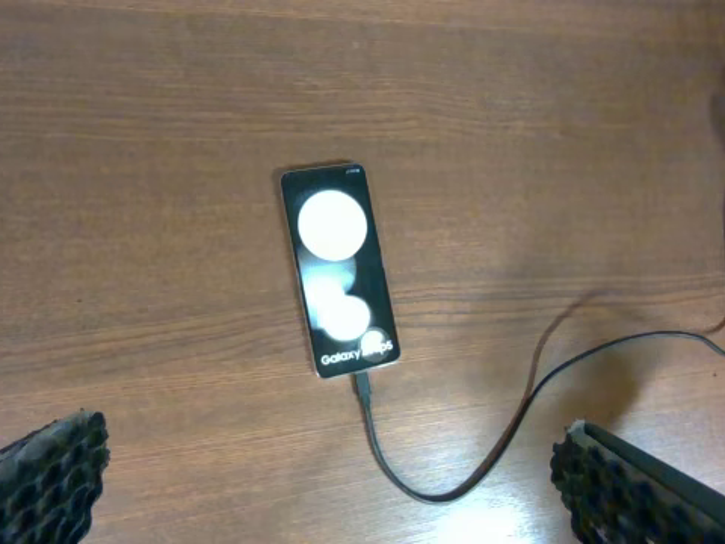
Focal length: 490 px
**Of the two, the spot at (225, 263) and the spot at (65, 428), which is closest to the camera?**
spot at (65, 428)

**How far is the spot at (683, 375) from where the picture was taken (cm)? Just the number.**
49.2

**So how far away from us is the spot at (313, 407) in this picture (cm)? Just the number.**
38.5

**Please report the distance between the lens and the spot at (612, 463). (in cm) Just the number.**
8.4

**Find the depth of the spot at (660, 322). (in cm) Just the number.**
49.0

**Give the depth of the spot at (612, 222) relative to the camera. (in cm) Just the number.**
48.5

